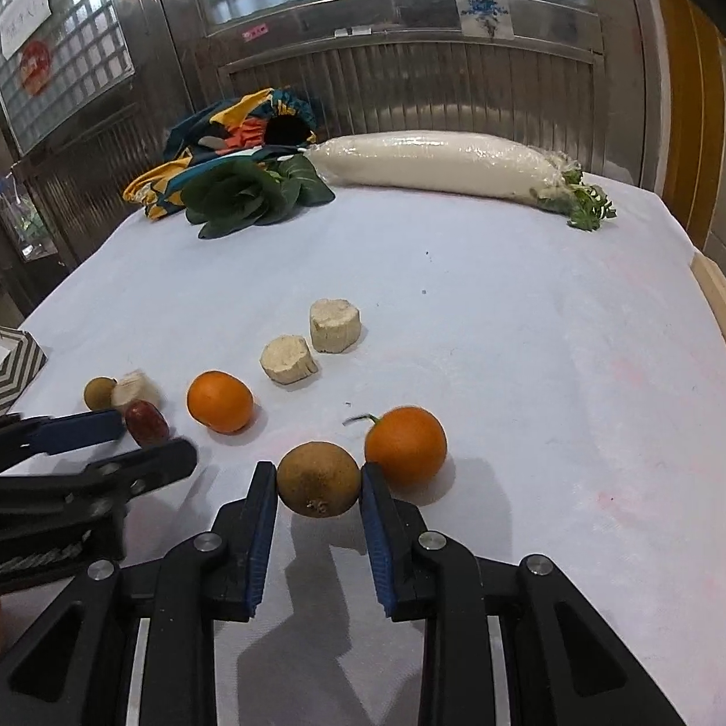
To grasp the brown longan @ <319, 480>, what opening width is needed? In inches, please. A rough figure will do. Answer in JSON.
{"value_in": 1}
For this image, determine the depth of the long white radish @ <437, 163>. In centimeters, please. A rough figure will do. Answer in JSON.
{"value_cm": 30}
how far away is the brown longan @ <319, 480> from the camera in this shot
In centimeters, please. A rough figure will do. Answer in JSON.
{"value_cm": 10}
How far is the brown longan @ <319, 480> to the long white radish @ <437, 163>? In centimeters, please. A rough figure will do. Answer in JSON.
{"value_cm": 34}
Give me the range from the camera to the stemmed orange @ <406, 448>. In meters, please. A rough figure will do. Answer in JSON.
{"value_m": 0.12}
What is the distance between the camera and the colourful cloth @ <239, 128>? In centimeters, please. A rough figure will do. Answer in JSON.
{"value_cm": 46}
